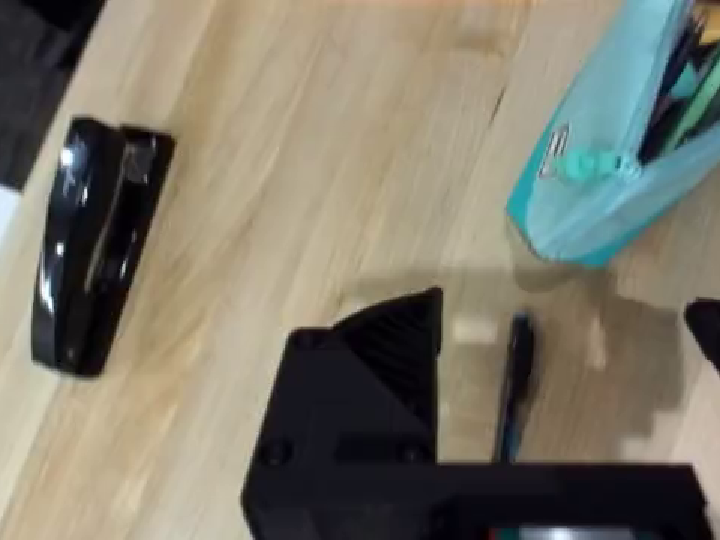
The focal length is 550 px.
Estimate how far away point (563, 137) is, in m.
0.327
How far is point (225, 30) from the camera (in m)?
0.411
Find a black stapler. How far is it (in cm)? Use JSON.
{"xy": [96, 239], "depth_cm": 36.3}
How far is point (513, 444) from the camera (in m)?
0.354
